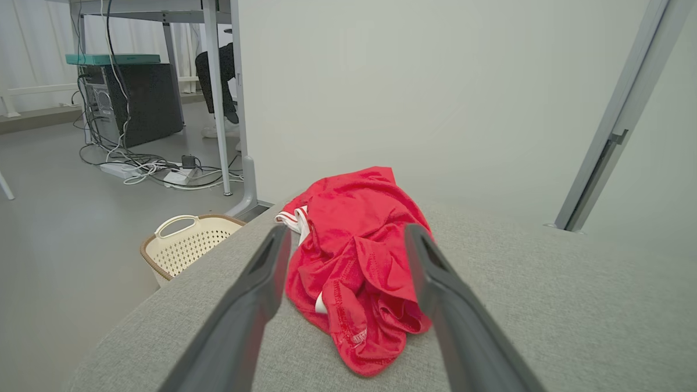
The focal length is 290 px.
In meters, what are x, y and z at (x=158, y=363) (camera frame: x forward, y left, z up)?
(0.214, 0.149, -0.132)

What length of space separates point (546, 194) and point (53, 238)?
1527 mm

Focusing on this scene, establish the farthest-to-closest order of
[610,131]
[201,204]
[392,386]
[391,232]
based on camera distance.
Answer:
[201,204] → [610,131] → [391,232] → [392,386]

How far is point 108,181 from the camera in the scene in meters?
1.330

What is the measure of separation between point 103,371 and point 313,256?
0.194 metres

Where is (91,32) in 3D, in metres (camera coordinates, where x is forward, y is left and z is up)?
(1.682, 1.512, 0.969)

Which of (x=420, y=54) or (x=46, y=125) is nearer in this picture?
(x=420, y=54)

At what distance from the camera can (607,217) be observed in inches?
26.38

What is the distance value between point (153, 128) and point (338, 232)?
78.71 inches

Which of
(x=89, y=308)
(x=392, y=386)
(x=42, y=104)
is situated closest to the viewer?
(x=392, y=386)

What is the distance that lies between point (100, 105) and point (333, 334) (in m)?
1.973

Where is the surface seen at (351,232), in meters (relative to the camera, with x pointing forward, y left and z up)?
(0.302, -0.004, -0.039)

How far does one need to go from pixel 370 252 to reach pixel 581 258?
294 mm

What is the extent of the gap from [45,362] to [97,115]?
1.517 meters

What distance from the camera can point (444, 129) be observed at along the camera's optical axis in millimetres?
740

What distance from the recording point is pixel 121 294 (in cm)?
74.9

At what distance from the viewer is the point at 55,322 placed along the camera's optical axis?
0.653 meters

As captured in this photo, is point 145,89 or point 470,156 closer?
point 470,156

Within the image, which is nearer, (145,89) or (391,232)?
(391,232)

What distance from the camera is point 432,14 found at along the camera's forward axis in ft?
2.162

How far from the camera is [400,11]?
680 millimetres

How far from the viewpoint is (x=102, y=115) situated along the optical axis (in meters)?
1.578

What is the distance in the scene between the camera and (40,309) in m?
0.682
